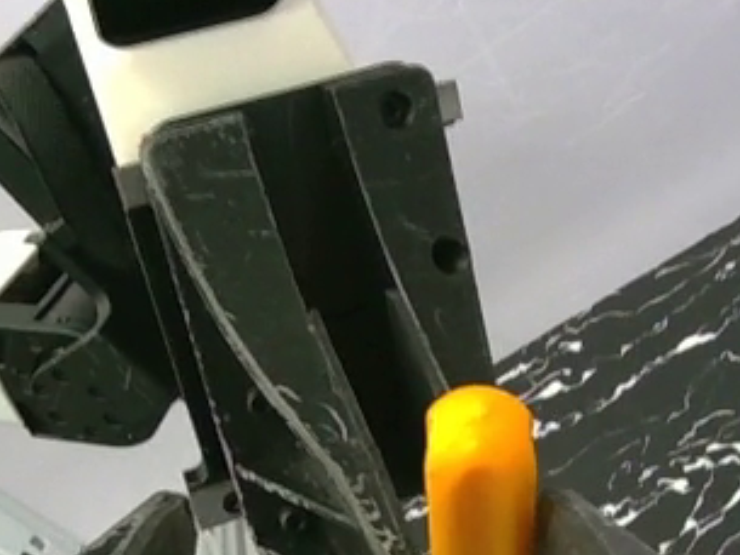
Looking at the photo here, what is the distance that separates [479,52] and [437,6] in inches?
1.86

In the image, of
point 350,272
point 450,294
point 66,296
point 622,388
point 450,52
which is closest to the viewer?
point 450,294

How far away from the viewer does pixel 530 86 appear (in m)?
0.755

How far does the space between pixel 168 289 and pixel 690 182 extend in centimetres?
67.4

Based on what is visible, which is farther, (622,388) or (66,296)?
(622,388)

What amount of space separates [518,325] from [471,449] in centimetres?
69.9

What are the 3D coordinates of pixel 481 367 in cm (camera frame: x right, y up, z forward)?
(2.2, -1.8, 18.7)

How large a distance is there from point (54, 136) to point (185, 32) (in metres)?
0.074

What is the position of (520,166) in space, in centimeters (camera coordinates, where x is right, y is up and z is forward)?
(12.1, 8.8, 77.8)

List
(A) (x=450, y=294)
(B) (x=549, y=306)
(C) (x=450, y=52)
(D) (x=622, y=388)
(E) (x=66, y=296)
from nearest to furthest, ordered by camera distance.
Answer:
(A) (x=450, y=294) → (E) (x=66, y=296) → (D) (x=622, y=388) → (C) (x=450, y=52) → (B) (x=549, y=306)

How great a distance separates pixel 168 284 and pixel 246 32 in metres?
0.058

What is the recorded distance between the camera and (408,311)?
0.638 ft

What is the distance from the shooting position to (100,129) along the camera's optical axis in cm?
26.8

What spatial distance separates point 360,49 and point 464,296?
557mm

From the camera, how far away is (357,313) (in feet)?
0.720

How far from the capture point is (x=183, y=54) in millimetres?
214

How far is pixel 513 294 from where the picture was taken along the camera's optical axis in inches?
32.43

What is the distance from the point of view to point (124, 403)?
1.041 ft

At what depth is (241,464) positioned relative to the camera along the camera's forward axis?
20.6 cm

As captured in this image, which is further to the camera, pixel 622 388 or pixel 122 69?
pixel 622 388

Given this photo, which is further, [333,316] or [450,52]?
[450,52]

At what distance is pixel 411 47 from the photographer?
730 mm

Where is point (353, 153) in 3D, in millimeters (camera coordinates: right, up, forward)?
(-4, 25, 203)
